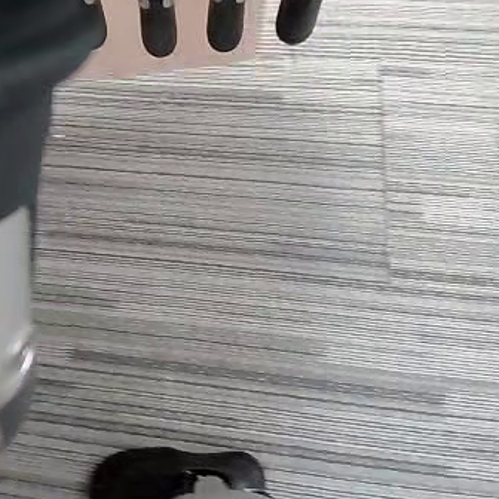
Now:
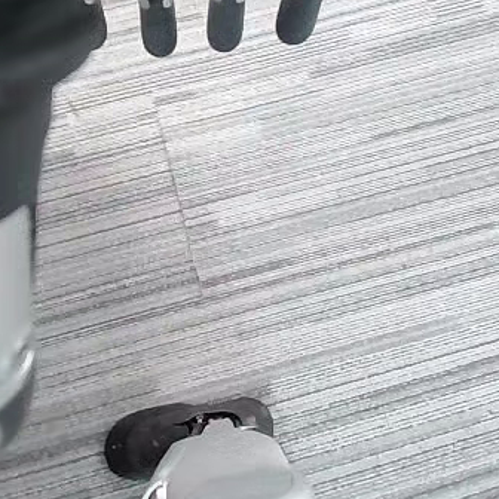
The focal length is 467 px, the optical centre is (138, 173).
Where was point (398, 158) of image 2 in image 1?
out of view
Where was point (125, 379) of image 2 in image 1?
[291, 333]
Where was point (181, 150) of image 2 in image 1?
[402, 129]
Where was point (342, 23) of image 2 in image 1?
out of view
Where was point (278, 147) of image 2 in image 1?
out of view
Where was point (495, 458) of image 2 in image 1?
out of view
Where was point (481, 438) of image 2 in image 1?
out of view
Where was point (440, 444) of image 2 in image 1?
out of view
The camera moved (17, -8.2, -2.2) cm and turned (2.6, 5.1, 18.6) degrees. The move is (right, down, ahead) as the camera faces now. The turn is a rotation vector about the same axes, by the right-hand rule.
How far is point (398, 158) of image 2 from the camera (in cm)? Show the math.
Same point in image 1: out of view, so can't triangulate
Depth by eye ≈ 56.0 cm
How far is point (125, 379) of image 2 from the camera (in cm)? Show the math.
Same point in image 1: (291, 333)
Lens distortion: small
With the camera's turn undone = (291, 333) rotated by (-2.6, -5.1, -18.6) degrees = (294, 302)
Shift in x = 294 - 125 = 169 px
Pixels from centre = 294 - 138 = 156 px
Depth = (focal length · move right - pixels from centre · move ahead) / shift = (467 · 17 - 156 · (-2.2)) / 169 = (7939 - (-343.2)) / 169 = 8282.2 / 169 = 49.0 cm
